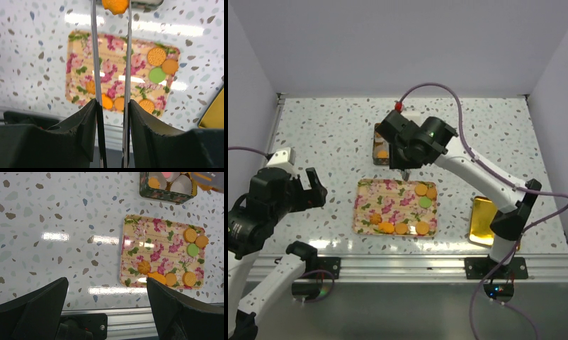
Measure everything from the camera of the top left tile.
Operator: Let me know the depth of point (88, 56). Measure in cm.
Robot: 38.5 cm, roughly.
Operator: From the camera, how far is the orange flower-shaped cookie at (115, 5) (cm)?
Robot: It's about 14.8 cm away.
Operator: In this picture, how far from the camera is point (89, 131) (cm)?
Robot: Looks like 9.2 cm.
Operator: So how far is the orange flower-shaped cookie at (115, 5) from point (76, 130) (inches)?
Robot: Approximately 5.4 in.
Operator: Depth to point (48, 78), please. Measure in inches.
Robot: That's 16.7 in.
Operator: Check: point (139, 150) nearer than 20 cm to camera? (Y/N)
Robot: Y.
